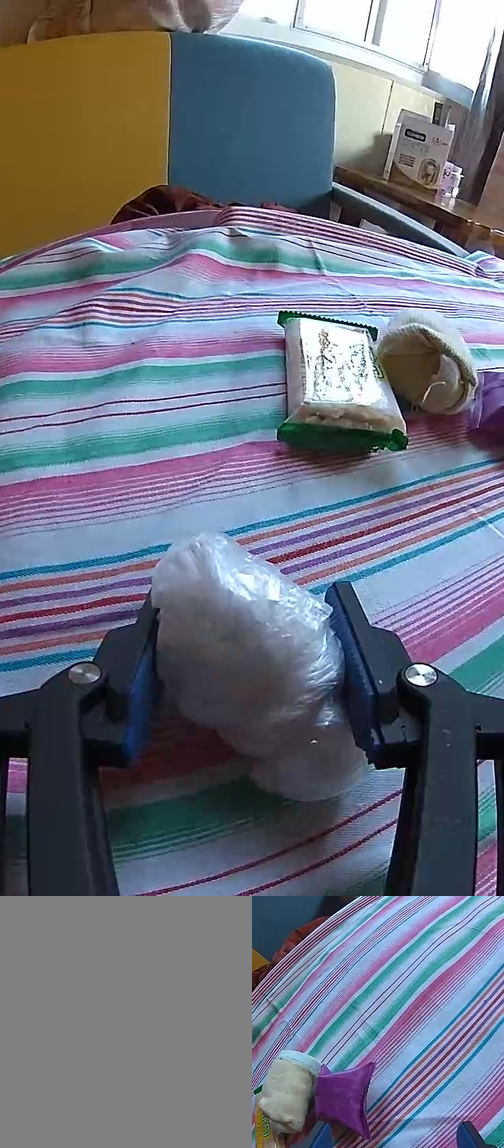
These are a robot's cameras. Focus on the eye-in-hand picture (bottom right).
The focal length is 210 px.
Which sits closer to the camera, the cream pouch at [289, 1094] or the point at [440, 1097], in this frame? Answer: The point at [440, 1097].
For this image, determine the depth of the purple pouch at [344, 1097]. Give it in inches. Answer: 5.7 inches.
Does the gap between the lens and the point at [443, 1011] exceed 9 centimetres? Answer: Yes.
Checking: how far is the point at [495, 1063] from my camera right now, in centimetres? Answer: 12.4 centimetres.
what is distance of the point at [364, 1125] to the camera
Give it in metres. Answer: 0.136 metres.
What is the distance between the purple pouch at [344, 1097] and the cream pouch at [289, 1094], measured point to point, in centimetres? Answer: 5.8 centimetres.
